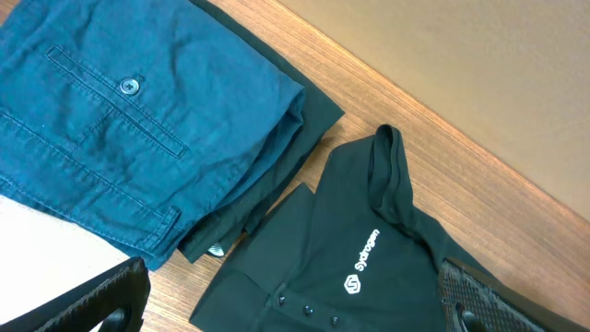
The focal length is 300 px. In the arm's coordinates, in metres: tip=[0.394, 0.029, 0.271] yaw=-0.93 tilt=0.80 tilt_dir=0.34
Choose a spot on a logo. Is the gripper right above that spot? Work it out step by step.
Logo: at (353, 282)
Going straight down, the gripper lands at: (224, 261)
Offset right in the image ≈ 0.167 m
Offset up in the image ≈ -0.025 m
Image right, in the arm's axes = (cos(yaw), sin(yaw)) = (cos(-0.93), sin(-0.93)) = (0.598, -0.802)
Image up, in the arm's axes = (-sin(yaw), cos(yaw)) = (0.802, 0.598)
Move = offset right · image right + offset up · image up = 0.167 · (0.598, -0.802) + (-0.025) · (0.802, 0.598) = (0.080, -0.149) m
Target = tip + move = (0.394, 0.029) + (0.080, -0.149) = (0.474, -0.120) m
Length of the move = √(0.080² + (-0.149)²) = 0.169 m
Lined up (within 0.02 m)? 0.169 ≥ 0.02, so no
